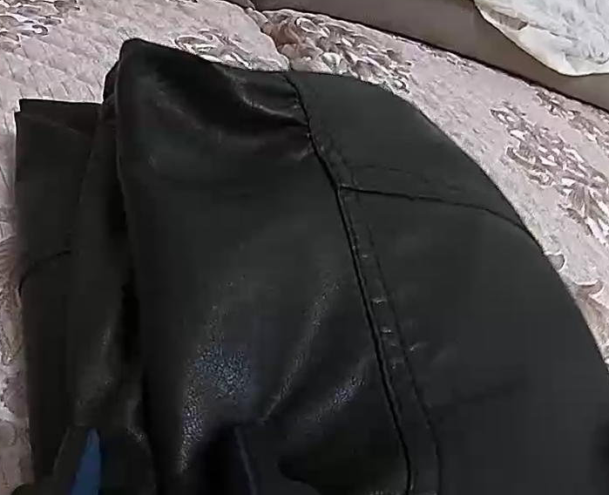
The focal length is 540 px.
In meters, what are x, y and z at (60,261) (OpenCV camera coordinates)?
(-0.077, 0.004, 0.159)

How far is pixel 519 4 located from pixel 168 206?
0.592 m

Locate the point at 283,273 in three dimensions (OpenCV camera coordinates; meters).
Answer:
(-0.006, 0.007, 0.145)

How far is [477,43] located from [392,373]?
0.571 m

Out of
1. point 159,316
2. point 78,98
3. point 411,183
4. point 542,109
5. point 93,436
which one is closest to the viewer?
point 93,436

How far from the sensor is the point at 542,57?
0.620 m

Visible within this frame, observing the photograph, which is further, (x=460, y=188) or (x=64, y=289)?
(x=460, y=188)

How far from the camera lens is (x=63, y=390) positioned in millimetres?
131

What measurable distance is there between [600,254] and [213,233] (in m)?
0.353

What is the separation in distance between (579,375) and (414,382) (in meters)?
0.081

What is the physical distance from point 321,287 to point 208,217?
37mm

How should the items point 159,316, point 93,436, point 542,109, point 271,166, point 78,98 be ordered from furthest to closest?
point 542,109 → point 78,98 → point 271,166 → point 159,316 → point 93,436

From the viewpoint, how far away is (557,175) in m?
0.456

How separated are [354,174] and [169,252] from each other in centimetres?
7.3

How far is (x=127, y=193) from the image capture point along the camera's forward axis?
0.490 feet

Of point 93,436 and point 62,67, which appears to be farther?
point 62,67

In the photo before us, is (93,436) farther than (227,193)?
No

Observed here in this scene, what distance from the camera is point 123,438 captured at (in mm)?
114

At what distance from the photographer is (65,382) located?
0.410 ft

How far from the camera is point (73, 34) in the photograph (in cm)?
34.8

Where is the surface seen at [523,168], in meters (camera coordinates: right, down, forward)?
(0.192, -0.069, 0.436)

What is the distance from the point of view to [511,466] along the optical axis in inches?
5.50

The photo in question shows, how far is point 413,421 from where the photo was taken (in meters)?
0.134
